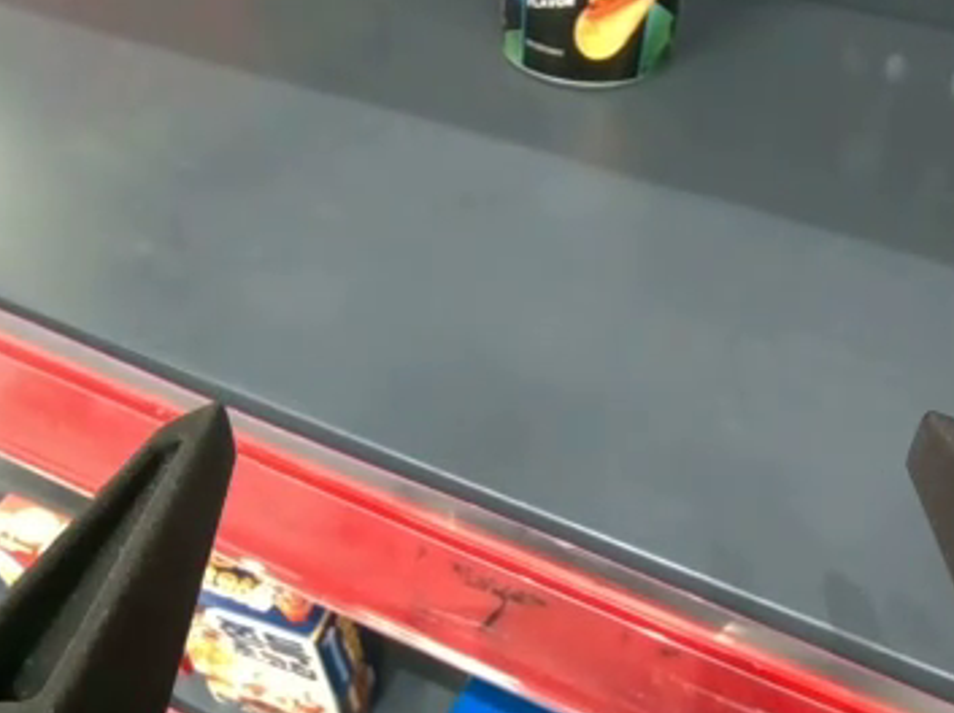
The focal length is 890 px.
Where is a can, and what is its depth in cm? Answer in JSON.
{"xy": [587, 22], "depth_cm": 33.6}
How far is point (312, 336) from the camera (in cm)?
27.1
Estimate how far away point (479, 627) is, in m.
0.245
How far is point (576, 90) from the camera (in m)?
0.351
